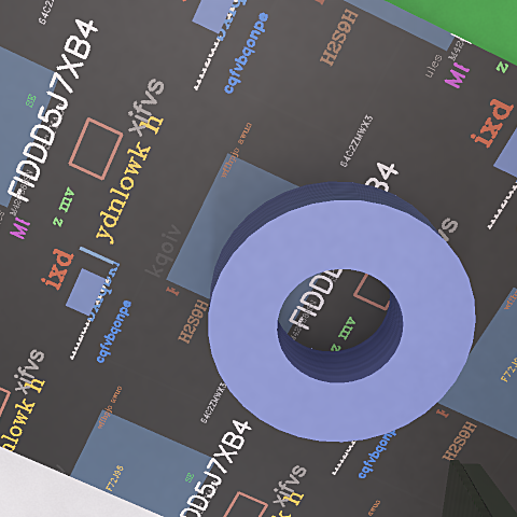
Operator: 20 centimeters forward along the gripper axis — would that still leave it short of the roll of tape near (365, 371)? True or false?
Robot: false
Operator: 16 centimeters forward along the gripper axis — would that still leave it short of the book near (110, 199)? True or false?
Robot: false
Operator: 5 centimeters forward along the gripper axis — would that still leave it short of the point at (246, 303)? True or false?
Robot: true
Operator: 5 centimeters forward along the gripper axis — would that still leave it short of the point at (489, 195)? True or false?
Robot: true
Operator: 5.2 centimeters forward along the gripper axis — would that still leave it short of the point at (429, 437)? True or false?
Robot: true
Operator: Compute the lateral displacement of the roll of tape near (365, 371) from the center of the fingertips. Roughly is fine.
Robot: right by 5 centimeters
